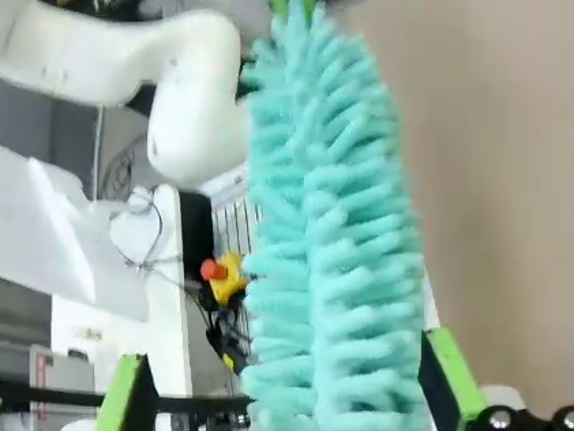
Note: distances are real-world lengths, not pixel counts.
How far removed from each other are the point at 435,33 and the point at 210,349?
0.72 m

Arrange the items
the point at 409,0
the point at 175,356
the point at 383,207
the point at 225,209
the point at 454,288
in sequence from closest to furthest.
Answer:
the point at 383,207
the point at 454,288
the point at 409,0
the point at 175,356
the point at 225,209

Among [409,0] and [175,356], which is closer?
[409,0]

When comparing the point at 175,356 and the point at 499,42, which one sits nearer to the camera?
the point at 499,42

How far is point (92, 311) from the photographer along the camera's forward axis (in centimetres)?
113.2

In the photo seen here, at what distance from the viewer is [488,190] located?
0.57m

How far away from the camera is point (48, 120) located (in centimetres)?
323.6

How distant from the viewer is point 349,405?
16.0 centimetres

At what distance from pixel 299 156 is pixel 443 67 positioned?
531 millimetres

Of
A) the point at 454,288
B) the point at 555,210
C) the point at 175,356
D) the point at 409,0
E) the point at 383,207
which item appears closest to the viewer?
the point at 383,207

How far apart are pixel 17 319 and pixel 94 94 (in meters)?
2.48

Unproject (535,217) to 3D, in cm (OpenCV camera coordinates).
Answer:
(28.6, 0.4, 51.9)

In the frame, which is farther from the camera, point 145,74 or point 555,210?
point 145,74

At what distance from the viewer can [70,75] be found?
56.0 centimetres

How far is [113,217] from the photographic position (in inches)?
43.72

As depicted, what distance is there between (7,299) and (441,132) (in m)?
2.72

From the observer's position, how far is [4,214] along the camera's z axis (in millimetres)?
759

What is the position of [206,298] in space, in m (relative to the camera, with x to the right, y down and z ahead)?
(-0.166, 0.171, 1.000)

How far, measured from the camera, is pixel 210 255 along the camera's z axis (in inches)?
41.75

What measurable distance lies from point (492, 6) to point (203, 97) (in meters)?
0.43

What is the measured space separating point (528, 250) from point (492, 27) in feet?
1.05

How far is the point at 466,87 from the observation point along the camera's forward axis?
2.047 feet

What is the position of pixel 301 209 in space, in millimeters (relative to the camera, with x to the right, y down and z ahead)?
(6, -3, 203)
